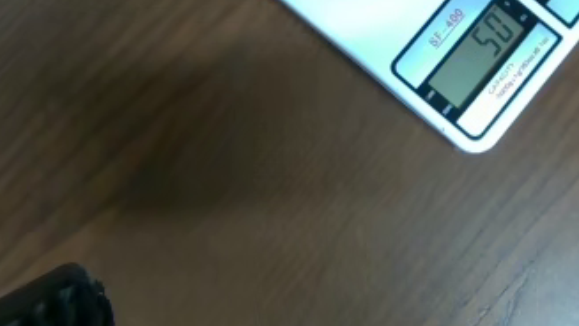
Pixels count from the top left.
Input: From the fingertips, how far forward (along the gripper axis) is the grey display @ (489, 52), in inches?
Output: 7.4
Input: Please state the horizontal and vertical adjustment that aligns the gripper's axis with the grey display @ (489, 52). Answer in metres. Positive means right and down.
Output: (0.058, 0.030)
